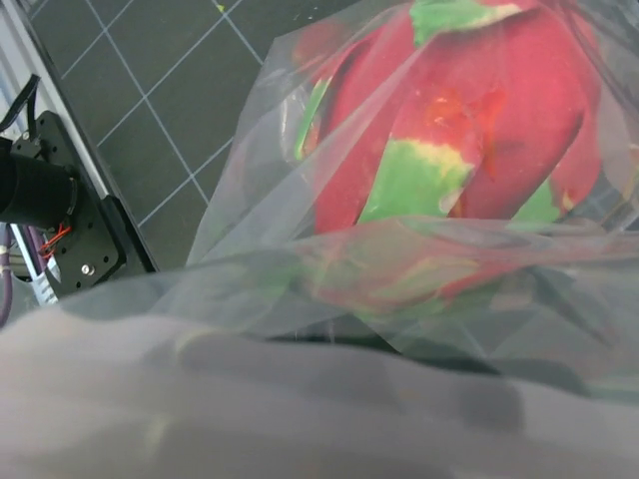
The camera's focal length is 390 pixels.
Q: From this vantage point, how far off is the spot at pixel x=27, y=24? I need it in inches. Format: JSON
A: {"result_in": 17.8}
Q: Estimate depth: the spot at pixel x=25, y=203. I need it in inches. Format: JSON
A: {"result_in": 13.0}
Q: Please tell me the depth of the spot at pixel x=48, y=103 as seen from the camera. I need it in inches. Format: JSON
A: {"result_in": 16.4}
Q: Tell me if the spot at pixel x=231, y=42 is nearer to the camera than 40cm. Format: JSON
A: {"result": true}
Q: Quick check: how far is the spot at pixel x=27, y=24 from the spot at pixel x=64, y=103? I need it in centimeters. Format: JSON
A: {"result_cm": 13.4}
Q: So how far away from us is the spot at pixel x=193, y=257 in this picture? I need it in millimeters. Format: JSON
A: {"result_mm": 329}
